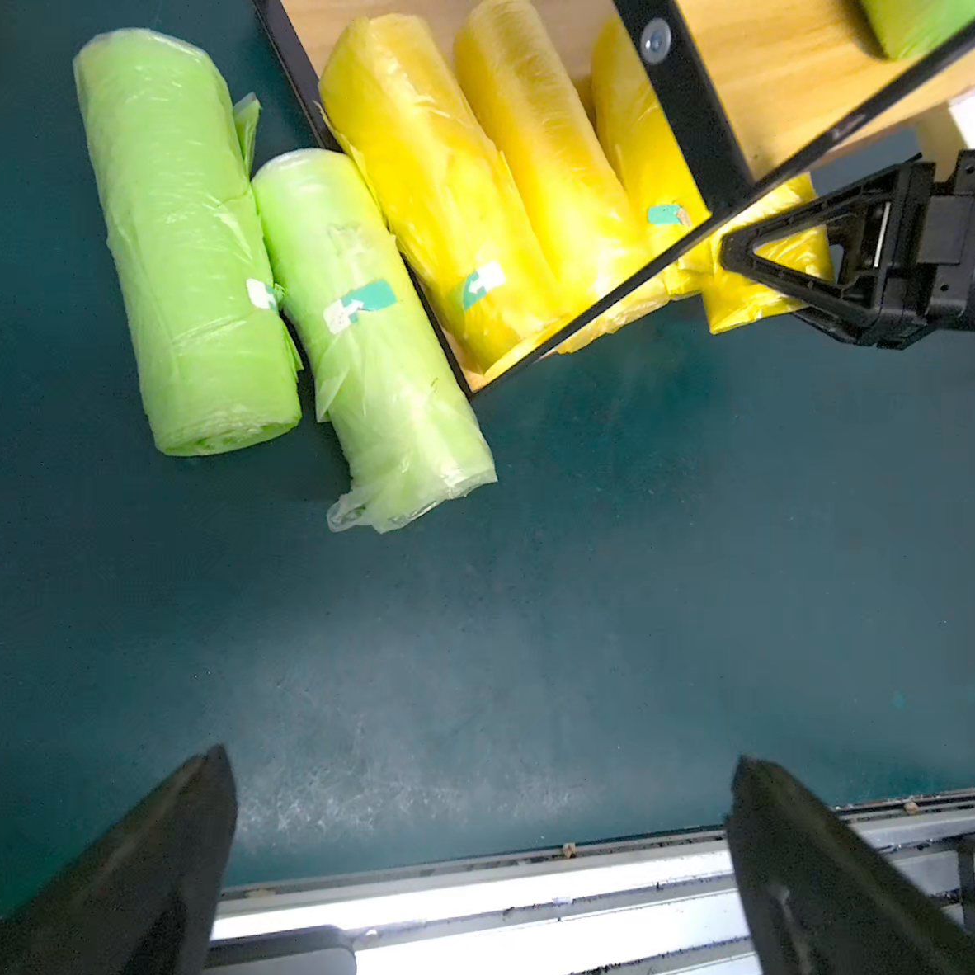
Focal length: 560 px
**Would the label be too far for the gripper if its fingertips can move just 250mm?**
no

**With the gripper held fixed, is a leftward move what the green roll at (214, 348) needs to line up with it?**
no

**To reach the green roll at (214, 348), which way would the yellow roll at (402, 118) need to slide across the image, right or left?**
left

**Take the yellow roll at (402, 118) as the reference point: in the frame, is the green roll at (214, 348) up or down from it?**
down

